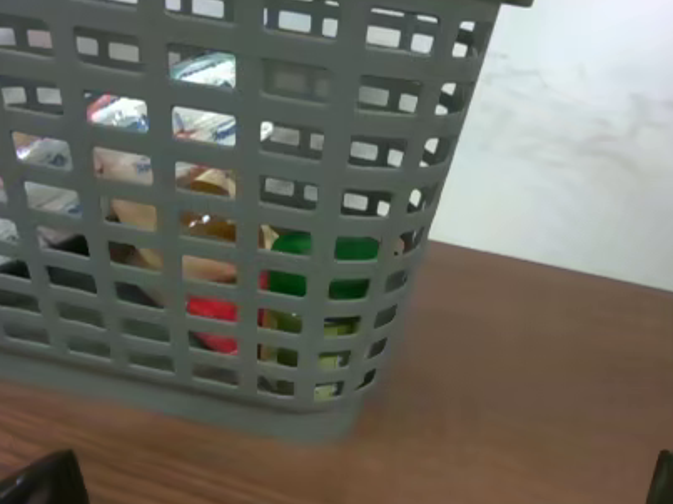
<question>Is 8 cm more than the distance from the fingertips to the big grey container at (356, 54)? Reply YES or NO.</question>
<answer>NO</answer>
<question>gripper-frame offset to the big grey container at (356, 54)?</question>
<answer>left 0.7 cm / up 6.4 cm / forward 13.8 cm</answer>
